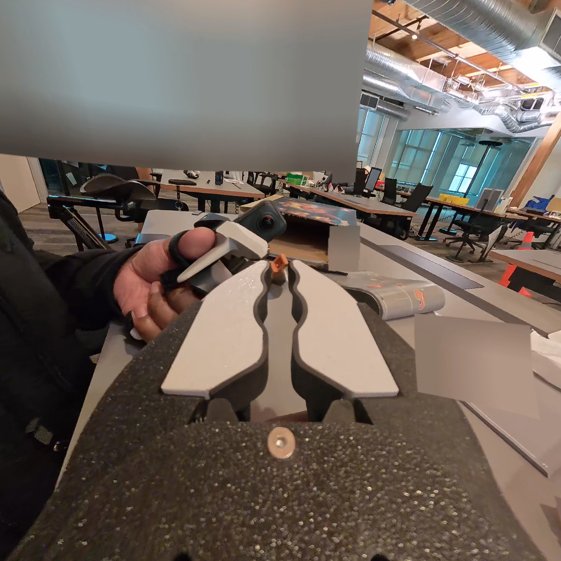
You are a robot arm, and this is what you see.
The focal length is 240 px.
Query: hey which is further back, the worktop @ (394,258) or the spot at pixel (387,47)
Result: The spot at pixel (387,47)
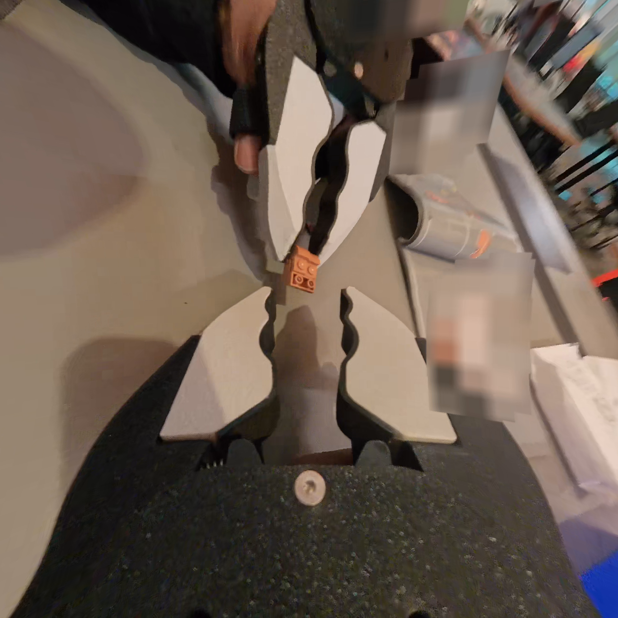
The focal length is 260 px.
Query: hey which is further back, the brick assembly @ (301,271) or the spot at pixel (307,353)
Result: The spot at pixel (307,353)
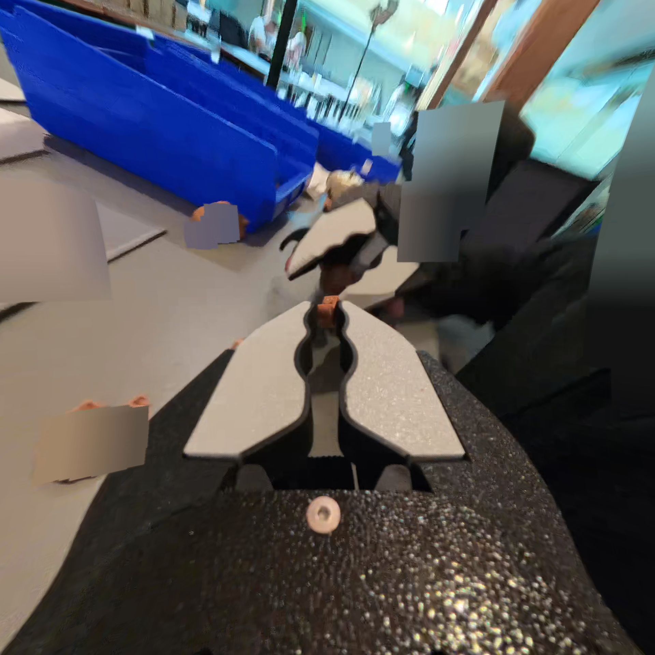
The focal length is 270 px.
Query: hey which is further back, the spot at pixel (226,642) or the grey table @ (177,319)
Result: The grey table @ (177,319)
